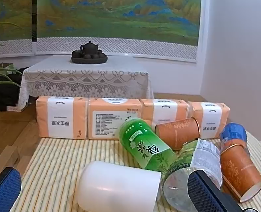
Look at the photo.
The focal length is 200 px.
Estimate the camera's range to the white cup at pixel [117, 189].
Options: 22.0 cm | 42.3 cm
22.0 cm
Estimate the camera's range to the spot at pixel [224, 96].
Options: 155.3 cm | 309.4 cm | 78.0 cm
155.3 cm
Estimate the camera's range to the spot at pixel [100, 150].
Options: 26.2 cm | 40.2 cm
40.2 cm
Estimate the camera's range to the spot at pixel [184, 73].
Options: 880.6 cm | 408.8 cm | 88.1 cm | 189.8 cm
189.8 cm
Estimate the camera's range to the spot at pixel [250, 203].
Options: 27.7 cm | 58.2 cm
27.7 cm
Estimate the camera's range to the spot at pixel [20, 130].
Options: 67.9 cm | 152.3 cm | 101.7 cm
101.7 cm
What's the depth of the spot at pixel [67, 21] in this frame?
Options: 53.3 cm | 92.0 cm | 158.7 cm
158.7 cm
